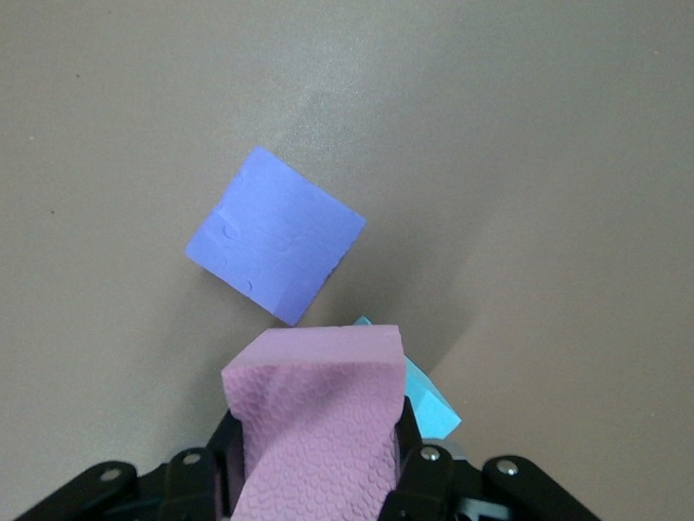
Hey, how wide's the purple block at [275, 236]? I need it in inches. Around 2.2 in.
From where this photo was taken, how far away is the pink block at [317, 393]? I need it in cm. Around 13.6 cm.
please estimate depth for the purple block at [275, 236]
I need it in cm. Around 18.6 cm.
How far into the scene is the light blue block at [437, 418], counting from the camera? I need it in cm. Around 20.4 cm.
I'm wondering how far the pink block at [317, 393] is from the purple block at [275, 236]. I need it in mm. Around 77 mm.
